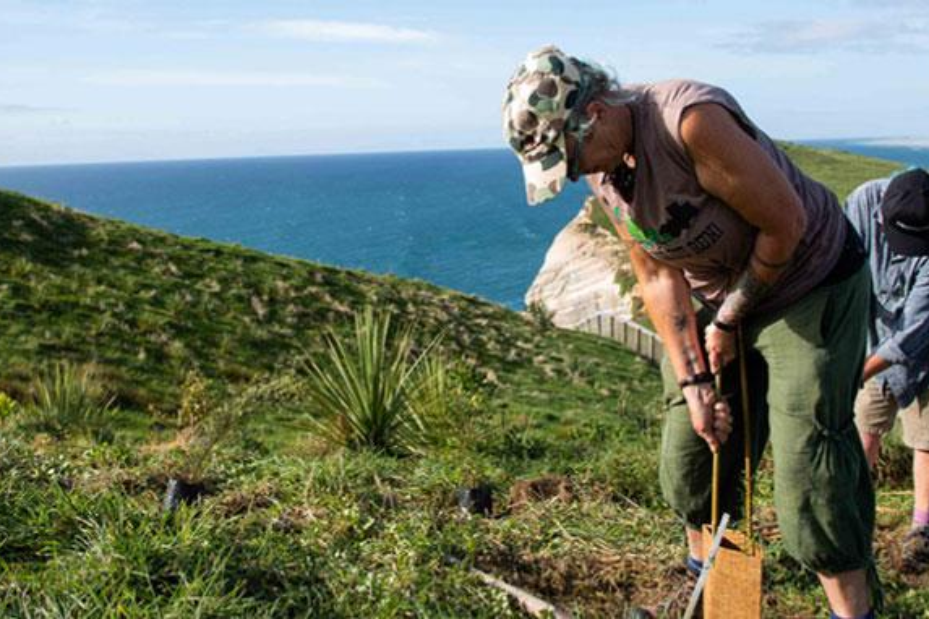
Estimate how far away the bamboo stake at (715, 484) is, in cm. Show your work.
Edges: (717, 448), (715, 529)
True size ≈ 24.3 cm
Size in the image = √((717 - 715)² + (529 - 448)²) = 81 px
Focal length ≈ 1080 px
Distance = focal length · true size / size in the image = 1080 · 24.3 / 81 = 324.0 cm
